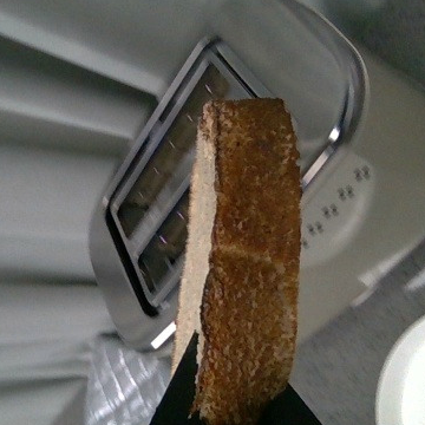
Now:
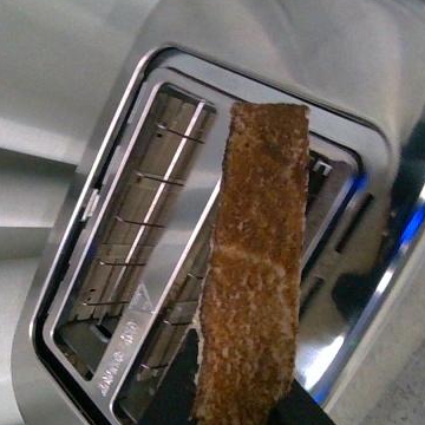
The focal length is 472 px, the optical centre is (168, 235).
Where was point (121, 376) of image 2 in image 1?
[146, 240]
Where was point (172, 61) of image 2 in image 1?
[219, 48]
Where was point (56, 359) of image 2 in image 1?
[114, 223]
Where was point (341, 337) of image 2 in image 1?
hidden
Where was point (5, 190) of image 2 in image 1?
[111, 108]
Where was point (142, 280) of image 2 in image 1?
[169, 184]
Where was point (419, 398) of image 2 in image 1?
[365, 327]
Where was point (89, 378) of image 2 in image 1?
[129, 237]
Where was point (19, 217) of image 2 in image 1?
[116, 129]
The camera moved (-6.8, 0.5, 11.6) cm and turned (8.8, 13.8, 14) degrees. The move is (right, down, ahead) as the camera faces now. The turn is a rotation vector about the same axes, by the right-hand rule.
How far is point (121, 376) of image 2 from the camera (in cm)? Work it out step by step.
Same point in image 1: (146, 240)
Lens distortion: small
With the camera's turn undone = (146, 240) rotated by (-8.8, -13.8, -14) degrees = (39, 334)
Disparity in x = 39 - 121 = -82 px
Pixels from centre = 39 - 168 = -129 px
Depth = (focal length × move right - pixels from centre × move ahead) / disparity = (472 × (-6.8) - (-129) × 11.6) / (-82) = (-3209.6 - (-1496.4)) / (-82) = -1713.2 / (-82) = 20.9 cm
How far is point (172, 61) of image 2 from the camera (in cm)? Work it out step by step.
Same point in image 1: (219, 48)
Lens distortion: small
With the camera's turn undone = (219, 48) rotated by (-8.8, -13.8, -14) degrees = (69, 133)
Disparity in x = 69 - 172 = -103 px
Pixels from centre = 69 - 168 = -99 px
Depth = (focal length × move right - pixels from centre × move ahead) / disparity = (472 × (-6.8) - (-99) × 11.6) / (-103) = (-3209.6 - (-1148.4)) / (-103) = -2061.2 / (-103) = 20.0 cm
